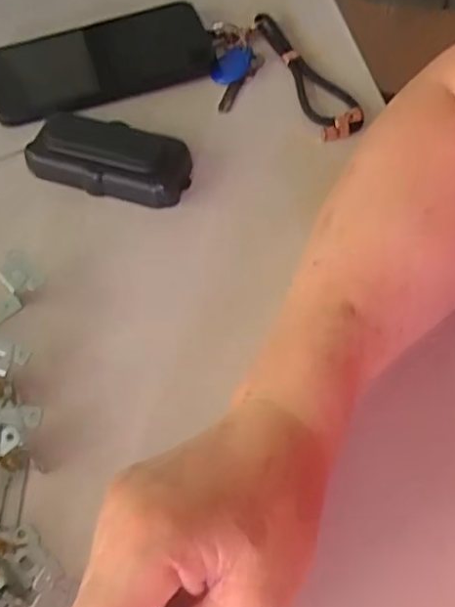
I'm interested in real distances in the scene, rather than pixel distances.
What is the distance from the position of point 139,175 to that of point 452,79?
0.615 feet

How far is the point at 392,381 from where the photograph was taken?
0.32 m

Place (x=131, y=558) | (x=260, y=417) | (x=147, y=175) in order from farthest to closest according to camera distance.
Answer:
(x=147, y=175)
(x=260, y=417)
(x=131, y=558)

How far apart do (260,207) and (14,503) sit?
22.3 centimetres

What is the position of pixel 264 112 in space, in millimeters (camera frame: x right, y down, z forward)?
(25, -133, 426)

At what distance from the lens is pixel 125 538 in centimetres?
21.9

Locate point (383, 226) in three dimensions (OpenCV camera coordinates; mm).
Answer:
(77, -38, 305)

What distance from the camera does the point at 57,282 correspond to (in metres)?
0.36

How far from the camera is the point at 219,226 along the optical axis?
0.38m

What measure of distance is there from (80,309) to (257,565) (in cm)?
18.7

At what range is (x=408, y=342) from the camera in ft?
1.04

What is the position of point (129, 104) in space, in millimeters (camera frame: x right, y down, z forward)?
(-70, -142, 428)

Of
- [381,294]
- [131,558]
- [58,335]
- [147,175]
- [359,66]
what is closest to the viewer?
[131,558]

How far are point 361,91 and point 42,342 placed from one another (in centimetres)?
28.3

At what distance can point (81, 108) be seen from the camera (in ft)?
1.42

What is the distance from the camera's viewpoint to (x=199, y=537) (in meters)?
0.22

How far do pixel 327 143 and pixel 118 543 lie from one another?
29.4cm

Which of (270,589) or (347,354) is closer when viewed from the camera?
(270,589)

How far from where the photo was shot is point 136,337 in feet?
1.13

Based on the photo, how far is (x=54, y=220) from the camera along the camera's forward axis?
1.286 feet

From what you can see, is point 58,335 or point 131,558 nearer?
point 131,558

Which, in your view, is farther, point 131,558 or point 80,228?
point 80,228

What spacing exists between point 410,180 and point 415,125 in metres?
0.04
